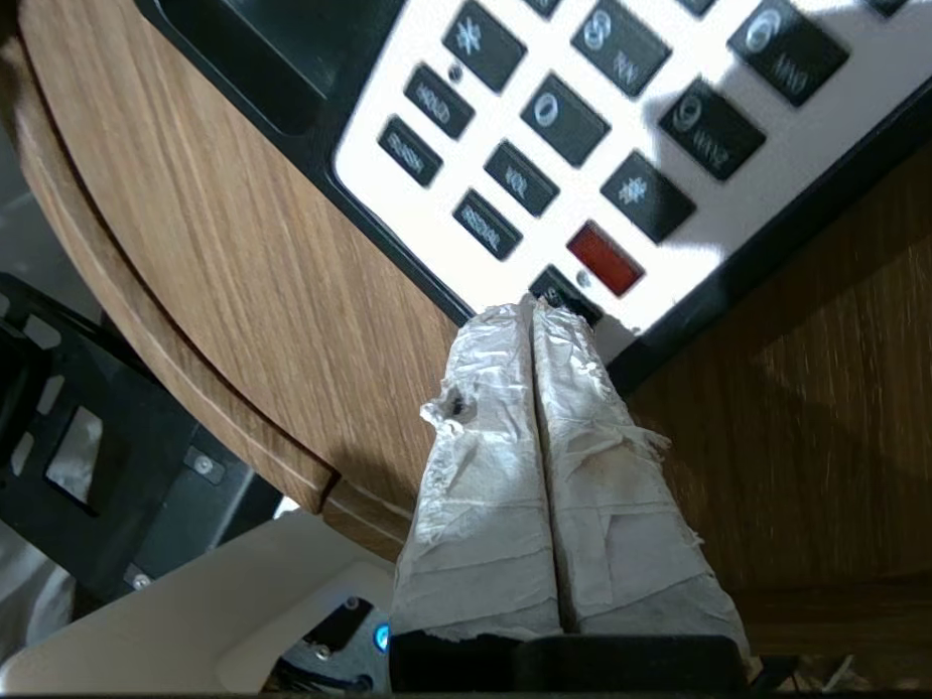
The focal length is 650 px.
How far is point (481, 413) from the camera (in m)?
0.094
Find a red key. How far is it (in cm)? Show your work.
Position in the image: (606, 258)
Edges: (577, 233), (632, 285)
Size in pixels = √((632 − 577)² + (285 − 233)²) = 76 px
True size ≈ 1.4 cm
Depth = focal length × true size ÷ size in pixels = 650 × 1.4 ÷ 76 = 12.0 cm
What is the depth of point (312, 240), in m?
0.193
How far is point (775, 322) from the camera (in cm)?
14.7
